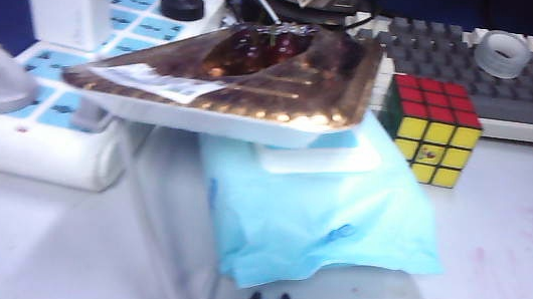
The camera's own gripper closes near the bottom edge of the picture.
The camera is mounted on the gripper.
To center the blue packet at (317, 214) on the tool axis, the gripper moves 0.9 centimetres to the right and 7.5 centimetres down.
